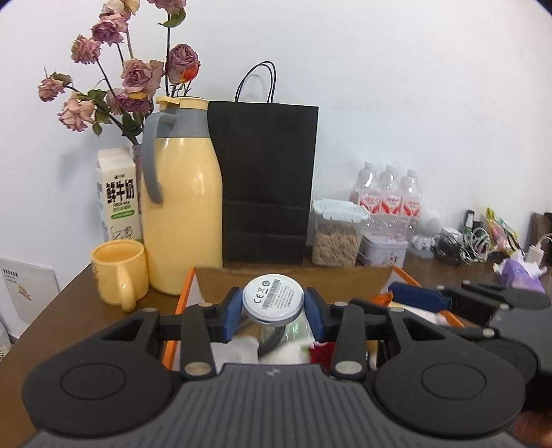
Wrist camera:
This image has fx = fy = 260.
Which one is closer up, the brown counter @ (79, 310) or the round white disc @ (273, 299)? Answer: The round white disc
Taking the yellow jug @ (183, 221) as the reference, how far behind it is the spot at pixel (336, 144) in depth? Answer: 8.9 inches
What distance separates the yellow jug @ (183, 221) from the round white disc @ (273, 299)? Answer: 10.2 inches
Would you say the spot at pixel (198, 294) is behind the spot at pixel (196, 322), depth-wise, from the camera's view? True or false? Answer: True
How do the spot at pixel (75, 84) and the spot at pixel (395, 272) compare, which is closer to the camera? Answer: The spot at pixel (395, 272)
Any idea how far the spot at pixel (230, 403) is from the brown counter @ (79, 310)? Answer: 16.1 inches
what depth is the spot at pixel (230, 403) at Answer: 1.8 inches
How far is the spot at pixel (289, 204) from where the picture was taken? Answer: 20.2 inches
